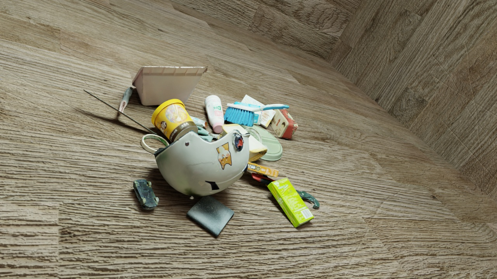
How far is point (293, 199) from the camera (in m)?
1.11
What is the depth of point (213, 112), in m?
1.35
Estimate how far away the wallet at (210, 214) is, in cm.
93.8
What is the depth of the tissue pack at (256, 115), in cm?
151.0
